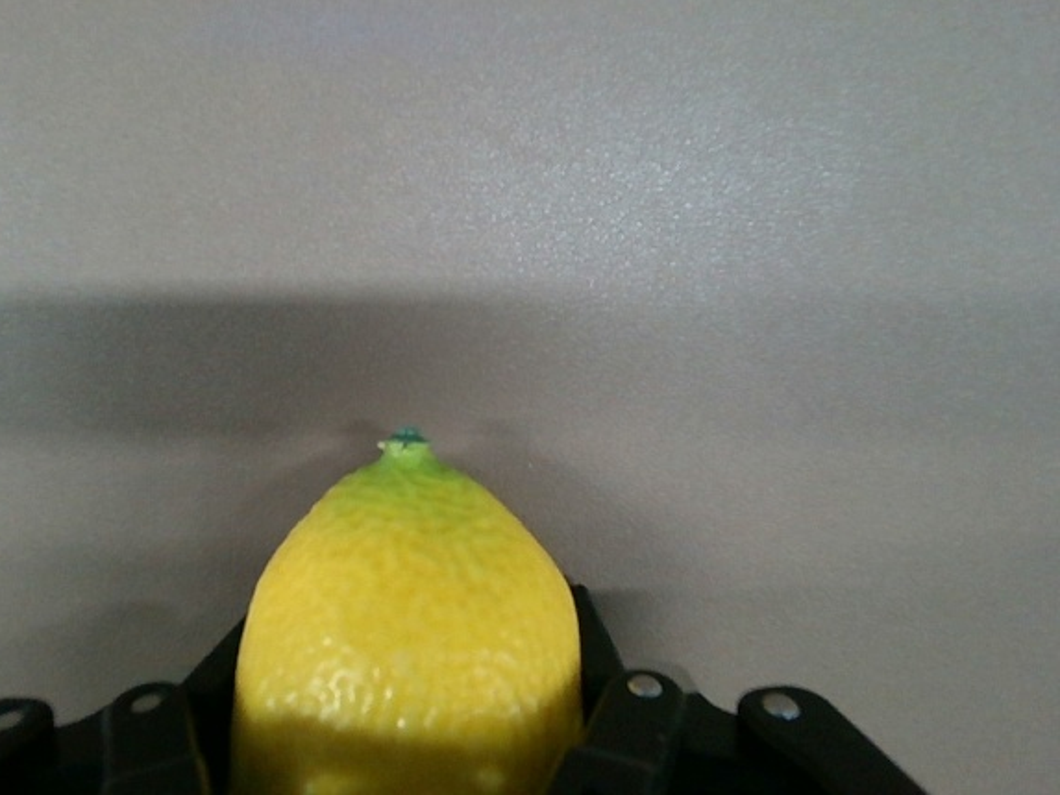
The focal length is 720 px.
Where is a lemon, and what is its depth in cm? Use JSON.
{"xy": [407, 655], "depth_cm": 10.2}
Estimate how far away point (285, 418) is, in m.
0.147
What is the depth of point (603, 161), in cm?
14.3
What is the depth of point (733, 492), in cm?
15.1
